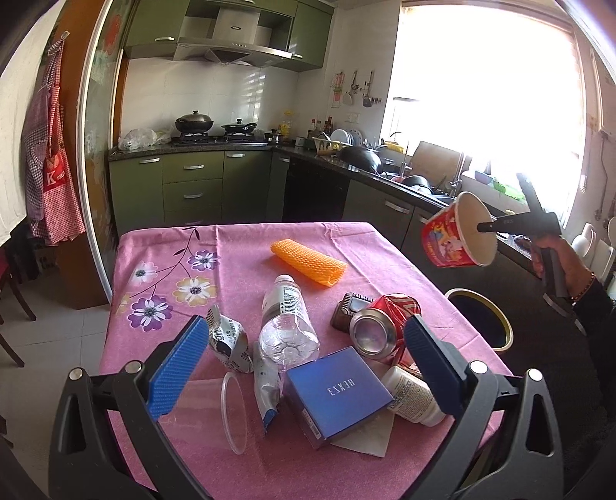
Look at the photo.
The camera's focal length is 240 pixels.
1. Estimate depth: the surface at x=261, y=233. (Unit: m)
0.513 metres
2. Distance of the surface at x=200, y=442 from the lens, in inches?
6.1 inches
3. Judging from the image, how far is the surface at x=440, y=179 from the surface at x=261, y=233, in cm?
115.7 centimetres
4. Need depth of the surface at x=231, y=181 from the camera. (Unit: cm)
169.5 centimetres
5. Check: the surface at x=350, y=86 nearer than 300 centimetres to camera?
yes
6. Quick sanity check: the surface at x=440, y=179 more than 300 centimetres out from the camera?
no
